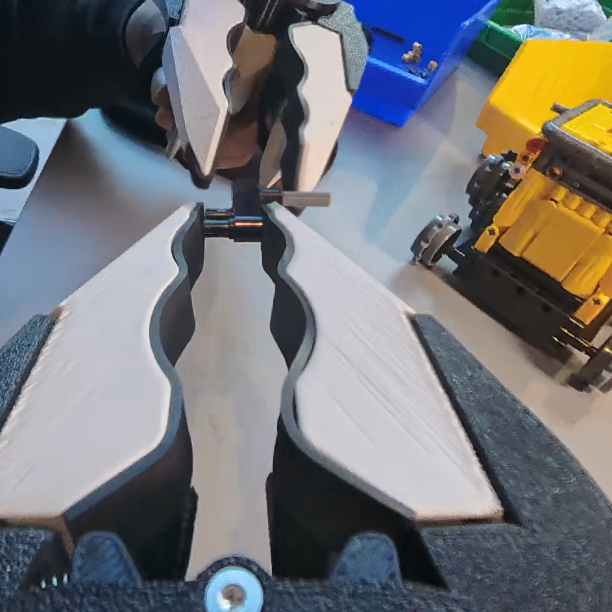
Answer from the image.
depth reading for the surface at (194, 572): 7 in
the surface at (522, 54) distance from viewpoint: 18 in
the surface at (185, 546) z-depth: 8 in
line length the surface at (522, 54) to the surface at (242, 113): 12 in
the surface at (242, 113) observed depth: 10 in
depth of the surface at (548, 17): 28 in
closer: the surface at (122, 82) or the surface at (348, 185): the surface at (122, 82)
